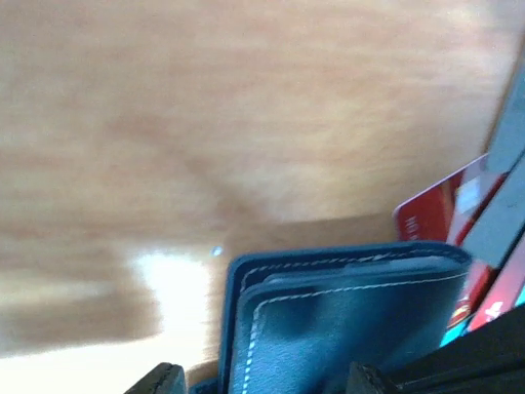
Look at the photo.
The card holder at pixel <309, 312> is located 2cm from the end effector's fingertips.
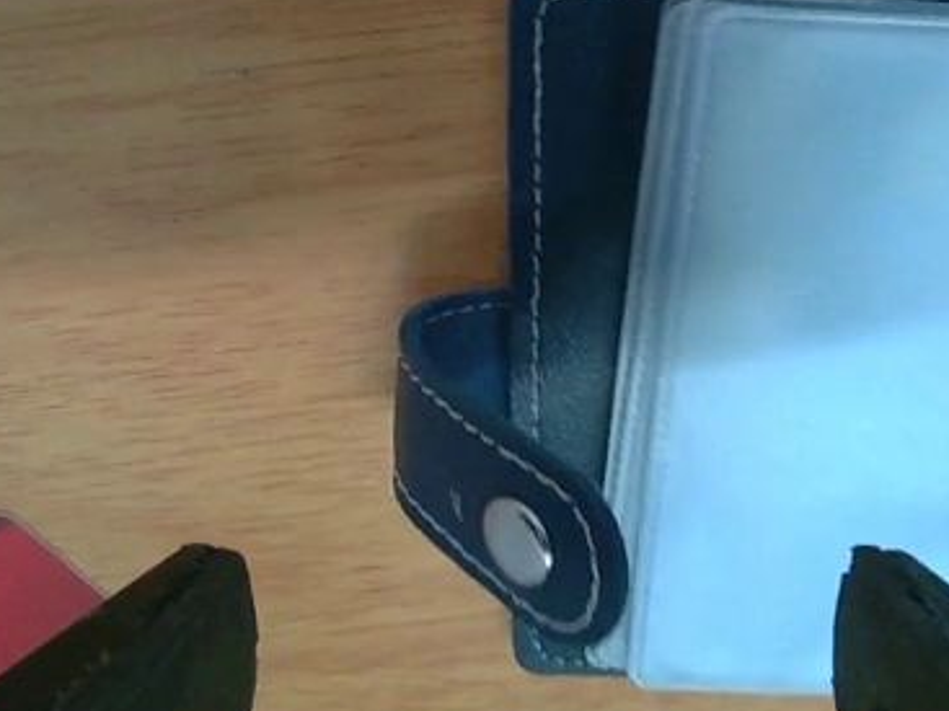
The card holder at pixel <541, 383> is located 4cm from the end effector's fingertips.
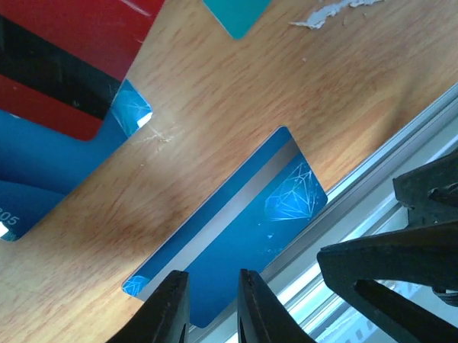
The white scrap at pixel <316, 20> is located 9cm from the end effector's fingertips.
